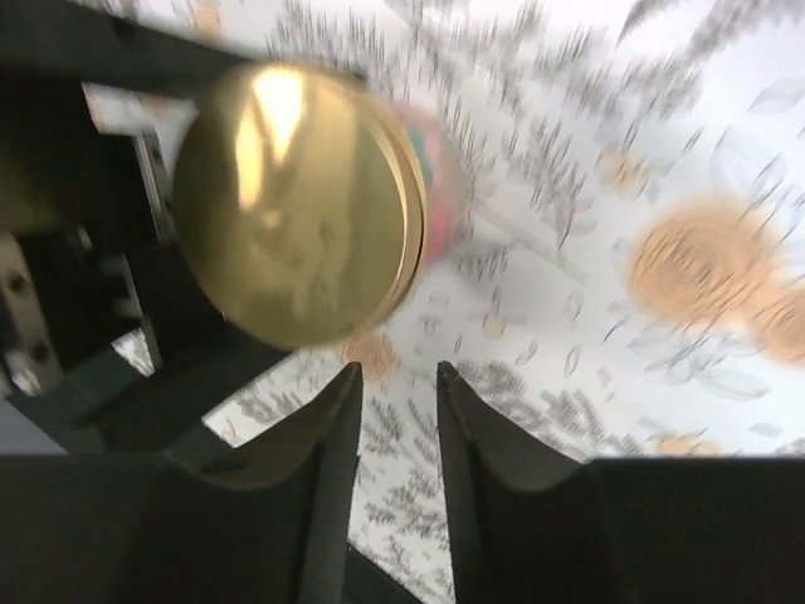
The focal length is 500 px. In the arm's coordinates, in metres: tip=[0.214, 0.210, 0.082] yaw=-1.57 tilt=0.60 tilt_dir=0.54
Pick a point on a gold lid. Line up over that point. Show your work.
Gold lid: pixel (297, 210)
Where the gripper would land: (455, 297)
Error right in the picture ≈ -0.029 m
Error up in the picture ≈ 0.047 m
Picture right, in the arm's axes = (cos(yaw), sin(yaw)) = (cos(-1.57), sin(-1.57)) = (0.001, -1.000)
Picture up, in the arm's axes = (-sin(yaw), cos(yaw)) = (1.000, 0.001)
Move = error right · picture right + error up · picture up = -0.029 · (0.001, -1.000) + 0.047 · (1.000, 0.001) = (0.047, 0.029) m
New position = tip + move = (0.214, 0.210) + (0.047, 0.029) = (0.261, 0.239) m
Distance to move = √(0.047² + 0.029²) = 0.055 m
Lined up to begin with (within 0.02 m)? 0.055 ≥ 0.02, so no
